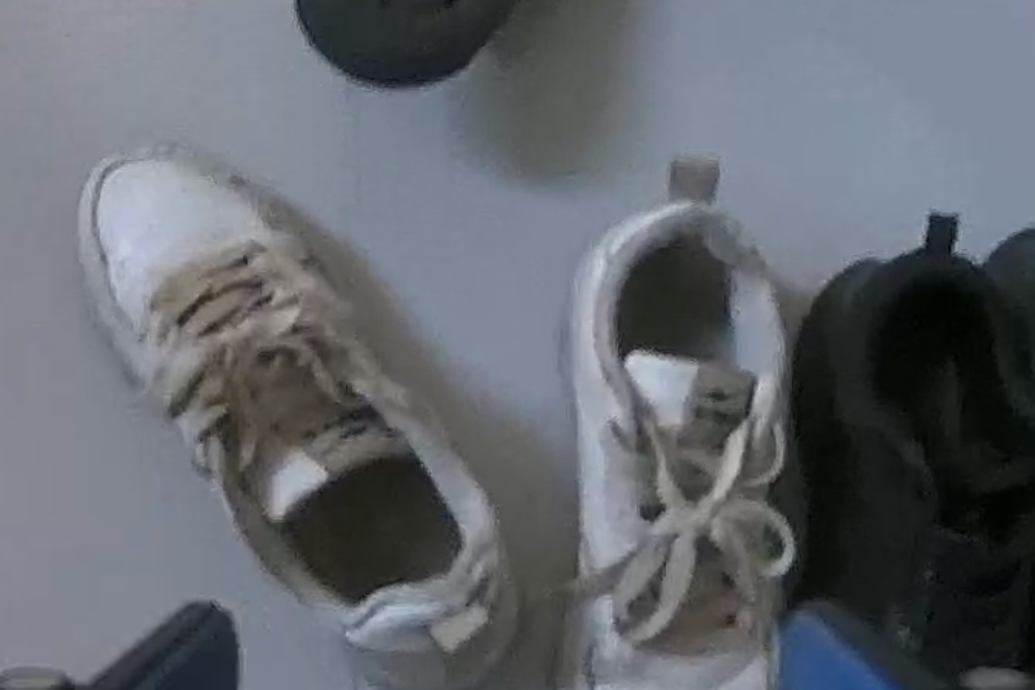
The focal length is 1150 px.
The white sneaker at [283, 447] has a width of 7.9 centimetres.
From where the picture was taken, the white sneaker at [283, 447] is about 43.3 centimetres away.
